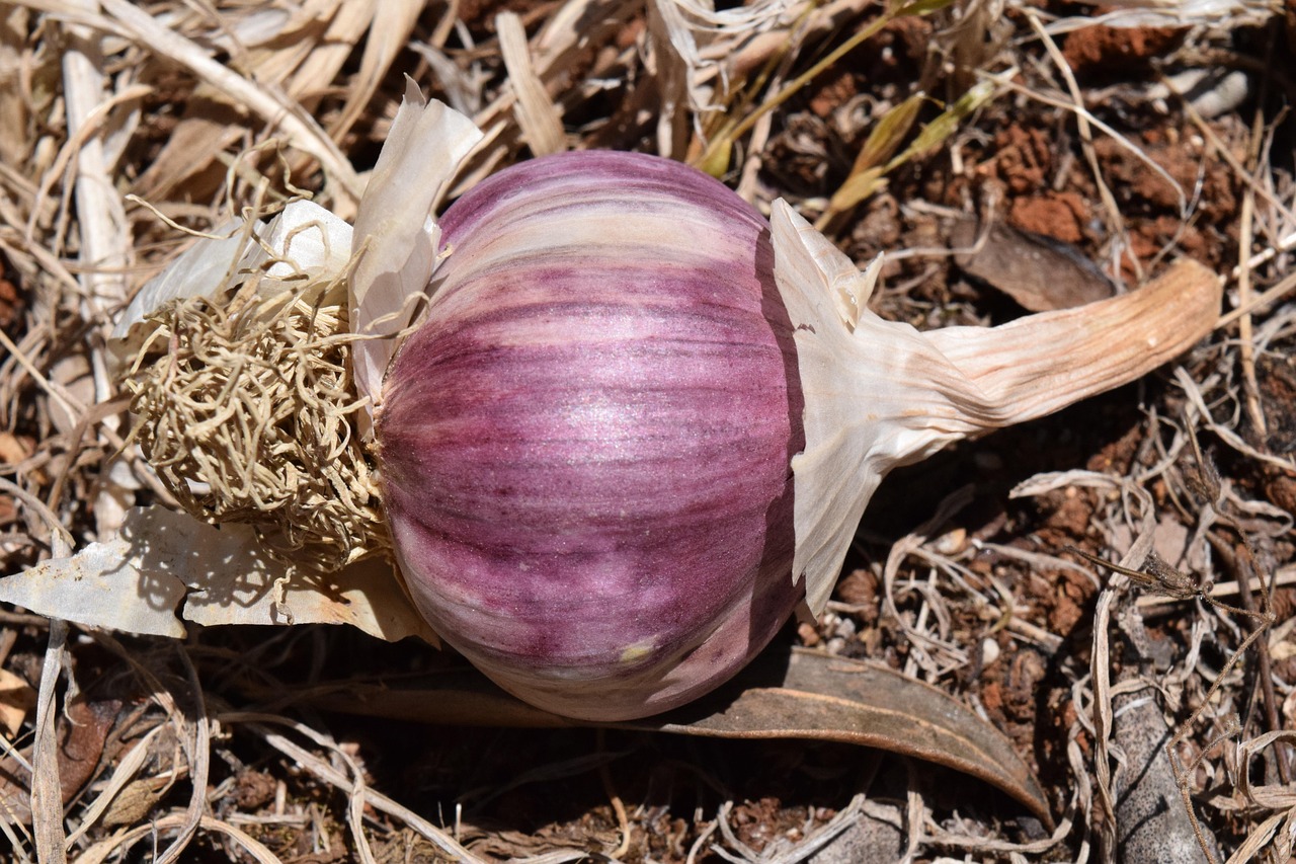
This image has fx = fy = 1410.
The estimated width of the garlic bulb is 1.7 inches.
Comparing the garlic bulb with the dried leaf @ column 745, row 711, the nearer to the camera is the garlic bulb.
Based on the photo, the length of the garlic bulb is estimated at 2.7 inches.
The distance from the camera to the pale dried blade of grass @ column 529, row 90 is 6.0 inches.
